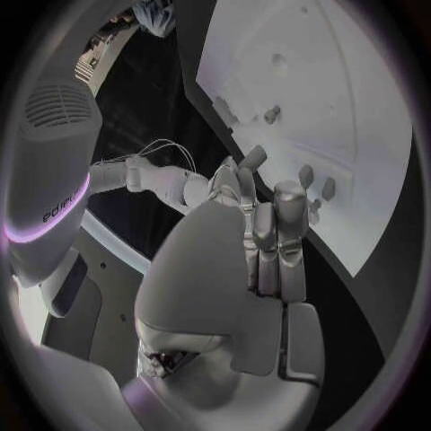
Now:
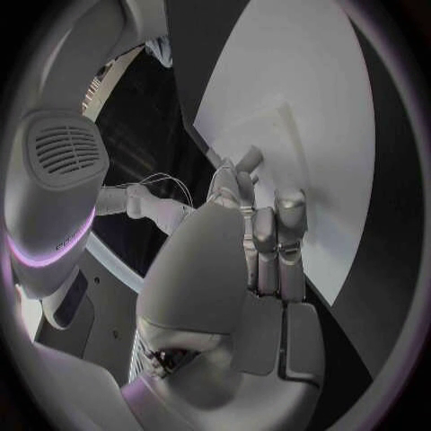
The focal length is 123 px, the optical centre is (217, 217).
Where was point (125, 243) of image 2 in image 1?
[129, 225]
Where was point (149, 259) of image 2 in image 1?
[154, 240]
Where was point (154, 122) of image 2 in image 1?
[154, 98]
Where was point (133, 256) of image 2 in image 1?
[137, 237]
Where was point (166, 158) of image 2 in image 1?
[167, 134]
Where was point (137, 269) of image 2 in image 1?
[143, 251]
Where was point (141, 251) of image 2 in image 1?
[145, 232]
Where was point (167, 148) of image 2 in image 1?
[168, 123]
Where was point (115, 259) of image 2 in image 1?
[120, 243]
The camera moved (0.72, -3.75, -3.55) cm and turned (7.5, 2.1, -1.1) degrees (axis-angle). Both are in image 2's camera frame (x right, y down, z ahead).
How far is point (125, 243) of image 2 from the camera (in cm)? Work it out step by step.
Match in image 1: (129, 225)
Lens distortion: too large to triangulate
Depth: about 135.5 cm
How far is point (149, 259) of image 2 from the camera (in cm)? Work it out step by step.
Match in image 1: (154, 240)
Lens distortion: too large to triangulate
Depth: about 149.6 cm
